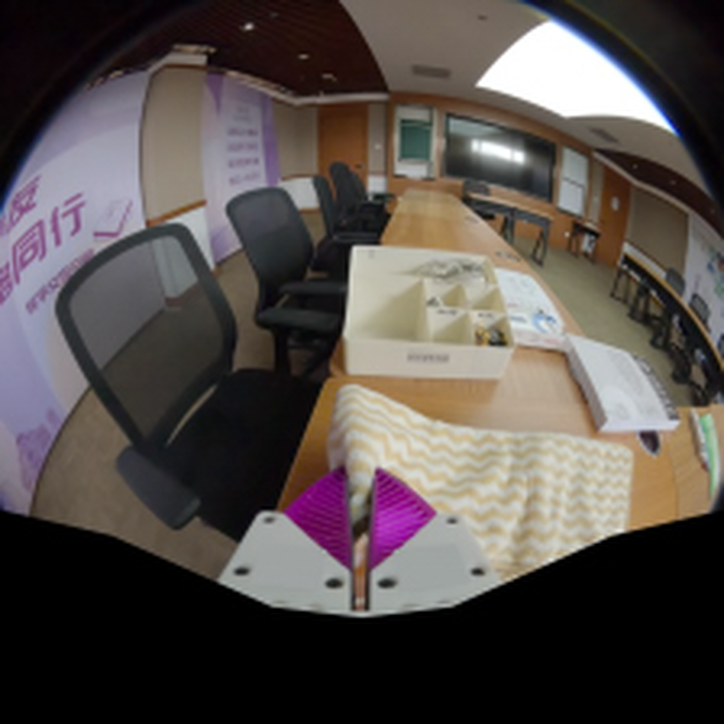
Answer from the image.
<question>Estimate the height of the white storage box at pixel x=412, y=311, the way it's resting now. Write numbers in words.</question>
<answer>eleven centimetres</answer>
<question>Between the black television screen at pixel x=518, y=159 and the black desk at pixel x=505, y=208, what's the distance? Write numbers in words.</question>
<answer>two hundred twenty-four centimetres</answer>
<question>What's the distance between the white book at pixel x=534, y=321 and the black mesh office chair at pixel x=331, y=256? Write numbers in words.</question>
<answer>one hundred thirty-three centimetres</answer>
